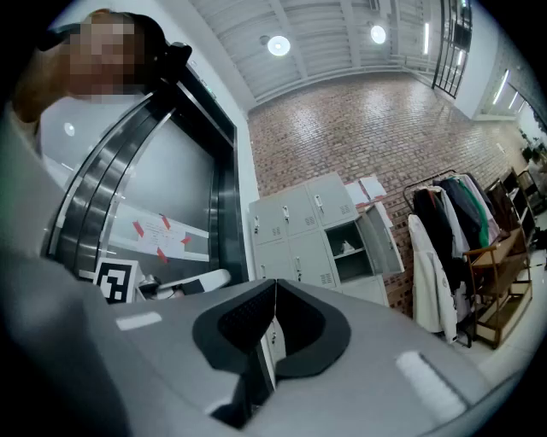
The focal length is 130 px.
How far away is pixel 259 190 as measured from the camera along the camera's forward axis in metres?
1.843

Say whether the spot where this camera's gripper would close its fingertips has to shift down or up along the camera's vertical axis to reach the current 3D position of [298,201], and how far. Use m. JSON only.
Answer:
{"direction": "up", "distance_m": 0.185}

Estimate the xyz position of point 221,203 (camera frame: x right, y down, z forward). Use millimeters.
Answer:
(-504, -133, 1172)

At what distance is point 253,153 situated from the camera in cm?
219.8

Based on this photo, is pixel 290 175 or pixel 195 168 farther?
pixel 290 175

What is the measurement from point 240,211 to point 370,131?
2073 millimetres

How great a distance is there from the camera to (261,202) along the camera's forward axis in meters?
1.226

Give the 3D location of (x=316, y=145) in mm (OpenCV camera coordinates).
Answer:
(607, -1046, 1682)

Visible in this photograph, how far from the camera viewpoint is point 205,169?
1175mm

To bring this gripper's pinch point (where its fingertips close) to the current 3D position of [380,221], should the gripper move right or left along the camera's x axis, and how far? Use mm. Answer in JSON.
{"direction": "right", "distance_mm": 602}

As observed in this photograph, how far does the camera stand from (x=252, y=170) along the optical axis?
1.918m

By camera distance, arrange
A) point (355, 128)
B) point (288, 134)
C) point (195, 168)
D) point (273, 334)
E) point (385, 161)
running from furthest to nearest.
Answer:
1. point (288, 134)
2. point (355, 128)
3. point (385, 161)
4. point (195, 168)
5. point (273, 334)

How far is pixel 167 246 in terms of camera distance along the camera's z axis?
0.641 metres

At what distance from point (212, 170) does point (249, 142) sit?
1.506m

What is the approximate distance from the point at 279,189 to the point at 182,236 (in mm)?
1274

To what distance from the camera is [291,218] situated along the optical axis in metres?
1.053

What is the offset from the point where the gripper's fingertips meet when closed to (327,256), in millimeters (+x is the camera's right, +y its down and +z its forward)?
(377, 220, 737)

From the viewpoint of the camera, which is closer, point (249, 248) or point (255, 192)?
point (249, 248)

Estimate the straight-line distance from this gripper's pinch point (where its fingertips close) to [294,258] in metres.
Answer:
0.879

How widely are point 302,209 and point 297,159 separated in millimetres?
1050

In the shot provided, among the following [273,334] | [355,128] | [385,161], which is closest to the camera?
[273,334]

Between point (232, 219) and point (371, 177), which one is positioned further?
point (371, 177)

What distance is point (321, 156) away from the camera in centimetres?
158.8

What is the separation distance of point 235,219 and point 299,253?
1.900ft

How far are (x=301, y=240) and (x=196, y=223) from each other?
2.684 feet

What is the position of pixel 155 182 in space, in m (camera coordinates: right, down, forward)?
(-0.795, -0.237, 0.667)

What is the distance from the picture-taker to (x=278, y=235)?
104.9 cm
